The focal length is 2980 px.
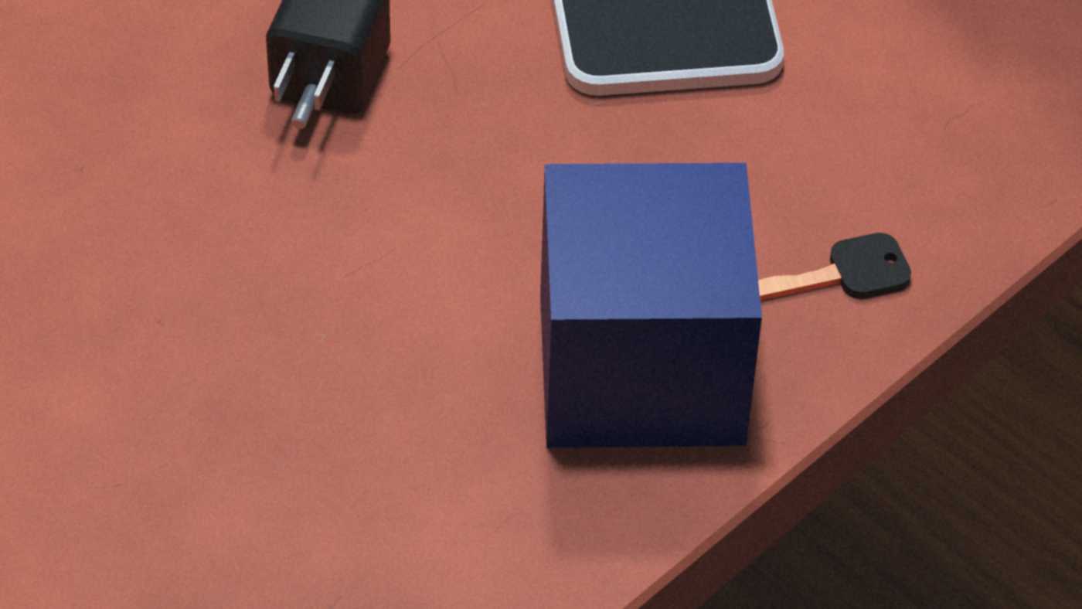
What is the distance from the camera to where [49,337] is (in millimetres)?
861

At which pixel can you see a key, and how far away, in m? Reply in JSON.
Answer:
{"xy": [851, 270], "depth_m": 0.880}

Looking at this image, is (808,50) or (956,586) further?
(956,586)

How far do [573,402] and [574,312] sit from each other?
0.036 meters

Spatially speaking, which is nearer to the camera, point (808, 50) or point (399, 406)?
point (399, 406)

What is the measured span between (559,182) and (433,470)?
0.088 m

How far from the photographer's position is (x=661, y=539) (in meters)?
0.820

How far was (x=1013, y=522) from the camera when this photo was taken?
167.0cm

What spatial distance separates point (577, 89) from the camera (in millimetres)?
928

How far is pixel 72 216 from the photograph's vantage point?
2.925ft

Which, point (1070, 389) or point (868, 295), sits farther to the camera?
point (1070, 389)

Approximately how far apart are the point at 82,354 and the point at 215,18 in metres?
0.141

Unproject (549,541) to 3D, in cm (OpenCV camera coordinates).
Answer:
(0.2, 6.5, 81.8)

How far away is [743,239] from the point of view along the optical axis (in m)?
0.816

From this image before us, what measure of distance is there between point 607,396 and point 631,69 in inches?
5.61

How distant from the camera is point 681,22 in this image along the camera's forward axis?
0.939 meters

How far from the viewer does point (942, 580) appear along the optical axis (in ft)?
5.390

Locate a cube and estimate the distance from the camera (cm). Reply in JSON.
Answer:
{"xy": [648, 304], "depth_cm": 80.0}

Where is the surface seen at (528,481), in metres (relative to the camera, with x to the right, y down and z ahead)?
(-0.004, 0.050, 0.831)
